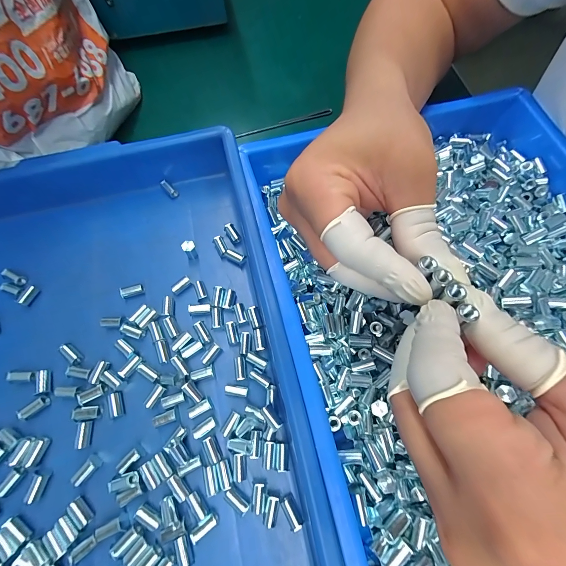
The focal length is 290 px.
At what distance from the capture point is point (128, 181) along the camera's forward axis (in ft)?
0.896

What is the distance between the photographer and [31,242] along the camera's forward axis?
265 mm

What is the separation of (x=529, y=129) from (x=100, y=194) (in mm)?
429

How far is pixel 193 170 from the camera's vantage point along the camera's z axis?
0.280m

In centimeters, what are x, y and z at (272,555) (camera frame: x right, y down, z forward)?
(-0.6, 17.3, 18.2)

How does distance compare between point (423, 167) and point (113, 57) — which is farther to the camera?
point (113, 57)

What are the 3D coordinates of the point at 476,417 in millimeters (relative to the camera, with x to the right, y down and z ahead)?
(57, 39, 84)

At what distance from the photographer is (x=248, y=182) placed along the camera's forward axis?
23.9 cm

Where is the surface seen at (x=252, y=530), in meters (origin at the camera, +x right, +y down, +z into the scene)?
(-0.020, 0.159, 0.185)

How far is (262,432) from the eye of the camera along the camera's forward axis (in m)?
0.201

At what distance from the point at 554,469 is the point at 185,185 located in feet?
1.006

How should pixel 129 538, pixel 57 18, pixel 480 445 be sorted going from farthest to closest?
pixel 57 18
pixel 129 538
pixel 480 445

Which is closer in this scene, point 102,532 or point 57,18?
point 102,532

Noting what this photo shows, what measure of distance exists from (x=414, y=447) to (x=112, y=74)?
0.414 m

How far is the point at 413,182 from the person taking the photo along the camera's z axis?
14.4 cm

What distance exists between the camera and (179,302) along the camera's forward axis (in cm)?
23.7

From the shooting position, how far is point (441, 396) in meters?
0.091

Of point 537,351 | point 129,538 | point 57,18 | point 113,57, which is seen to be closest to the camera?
point 537,351

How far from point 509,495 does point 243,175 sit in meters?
0.238

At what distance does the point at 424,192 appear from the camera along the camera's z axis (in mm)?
144

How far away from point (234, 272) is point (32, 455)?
0.612 ft

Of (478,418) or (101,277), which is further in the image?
(101,277)

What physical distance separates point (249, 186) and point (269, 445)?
19.6 centimetres
